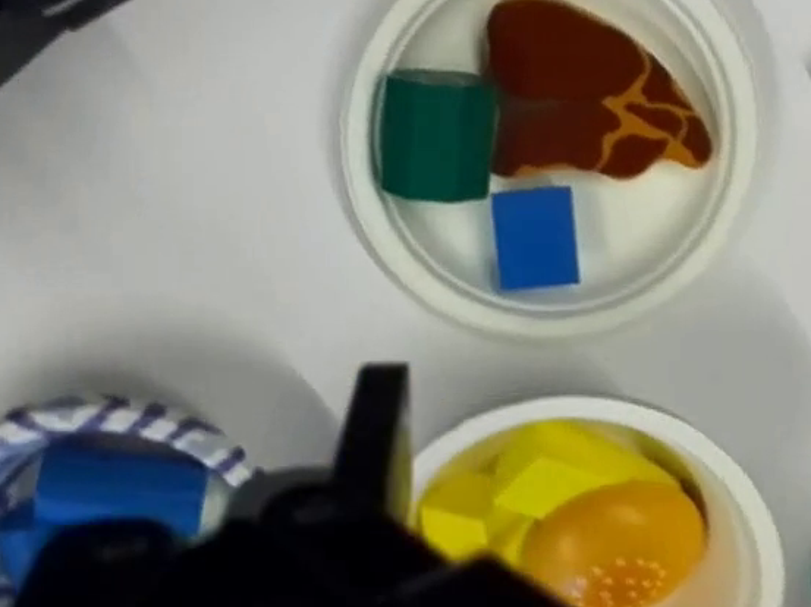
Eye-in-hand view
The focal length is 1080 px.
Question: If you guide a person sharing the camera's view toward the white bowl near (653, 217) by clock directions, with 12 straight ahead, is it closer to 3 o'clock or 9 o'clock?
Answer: 3 o'clock

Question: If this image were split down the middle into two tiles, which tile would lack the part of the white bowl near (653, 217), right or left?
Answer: Left

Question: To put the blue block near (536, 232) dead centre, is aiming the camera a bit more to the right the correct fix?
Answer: Yes

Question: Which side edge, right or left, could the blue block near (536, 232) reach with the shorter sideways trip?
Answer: Right

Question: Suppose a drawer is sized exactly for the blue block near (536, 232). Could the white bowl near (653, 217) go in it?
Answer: No

